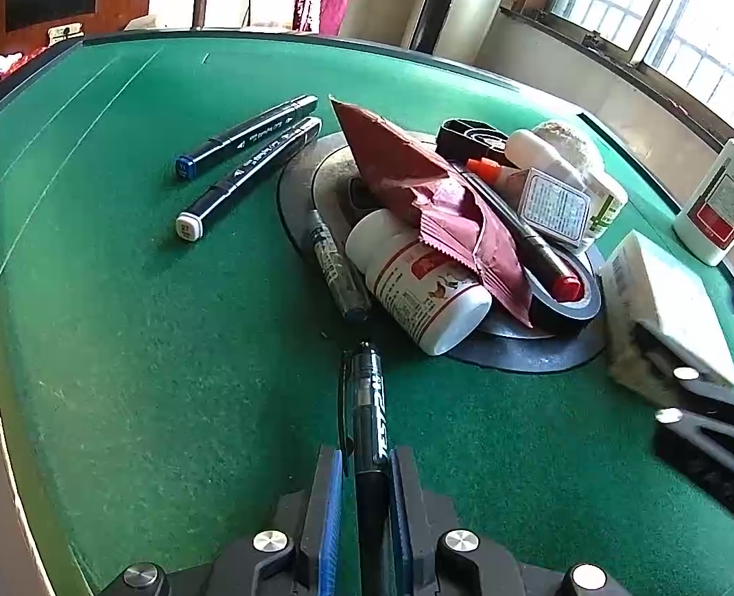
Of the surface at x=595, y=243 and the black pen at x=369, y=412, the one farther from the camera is the surface at x=595, y=243.
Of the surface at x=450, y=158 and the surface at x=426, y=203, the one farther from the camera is the surface at x=450, y=158.
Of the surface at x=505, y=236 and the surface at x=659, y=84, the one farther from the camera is the surface at x=659, y=84.
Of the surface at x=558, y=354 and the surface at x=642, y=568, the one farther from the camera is the surface at x=558, y=354.
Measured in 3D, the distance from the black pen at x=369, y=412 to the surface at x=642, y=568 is 14.2 cm.
